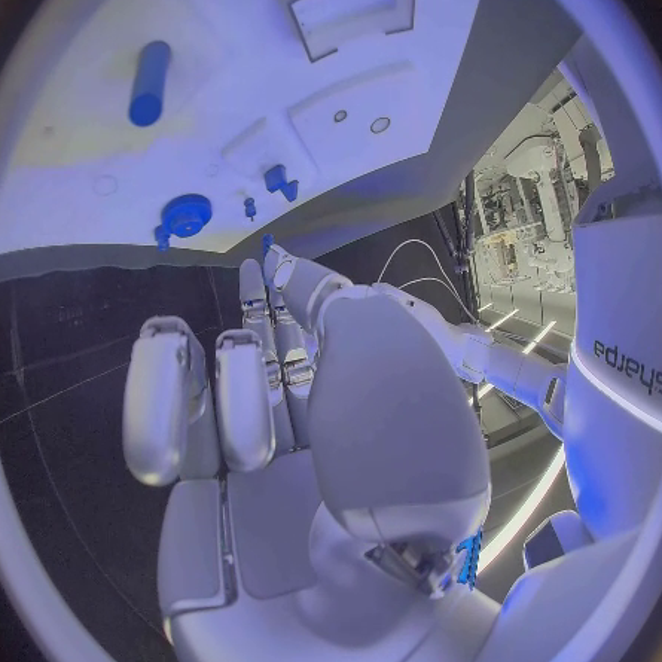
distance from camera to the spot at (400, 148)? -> Approximately 21.8 centimeters.
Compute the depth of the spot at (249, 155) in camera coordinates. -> Approximately 15.3 centimeters.
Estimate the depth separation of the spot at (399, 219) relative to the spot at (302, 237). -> Approximately 11.4 centimeters.
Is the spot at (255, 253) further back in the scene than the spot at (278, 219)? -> Yes.
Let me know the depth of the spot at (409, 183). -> Approximately 34.3 centimeters.
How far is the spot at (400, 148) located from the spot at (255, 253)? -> Approximately 36.3 centimeters.
